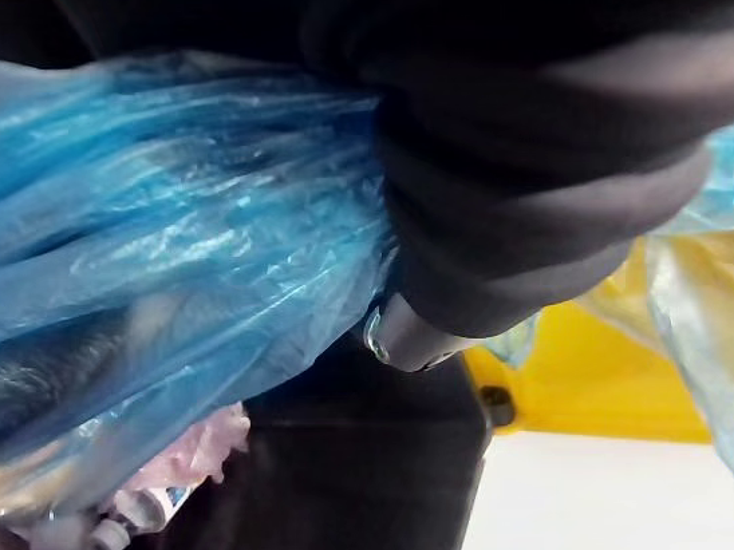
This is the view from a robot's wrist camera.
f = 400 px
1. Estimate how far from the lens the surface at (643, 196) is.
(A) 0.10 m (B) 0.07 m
B
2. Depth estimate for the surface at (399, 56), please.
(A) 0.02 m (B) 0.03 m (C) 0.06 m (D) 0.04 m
C
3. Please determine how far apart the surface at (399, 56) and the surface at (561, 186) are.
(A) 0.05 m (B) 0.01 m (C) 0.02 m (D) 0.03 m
D
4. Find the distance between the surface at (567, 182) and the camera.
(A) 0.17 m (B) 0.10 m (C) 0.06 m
C
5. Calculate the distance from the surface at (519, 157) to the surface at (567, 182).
0.01 m
